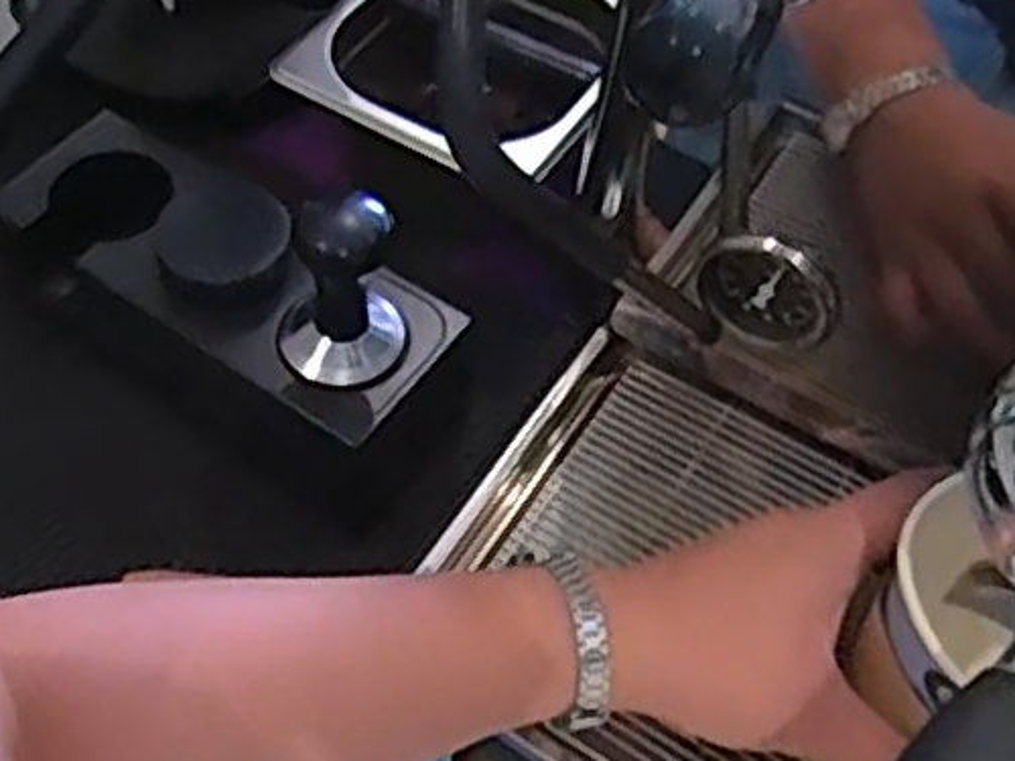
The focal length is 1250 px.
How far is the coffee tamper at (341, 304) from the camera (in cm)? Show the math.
Opposite edges: (327, 200), (352, 392)
Actual span ~ 8.4 cm
Span in the image = sqrt((352 - 327)**2 + (392 - 200)**2) = 194 px
Distance from the camera = focal length * actual span / span in the image = 1250 * 8.4 / 194 = 54.1 cm
